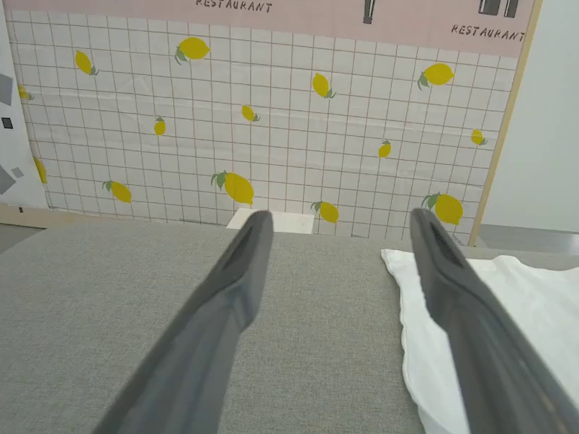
How far is pixel (338, 244) from me, looking through this camera? Answer: 0.477 meters.
I want the one farther from the camera, pixel (556, 8) or pixel (42, 267). Answer: It would be pixel (556, 8).
What's the depth to pixel (143, 21)? Answer: Approximately 0.844 meters.
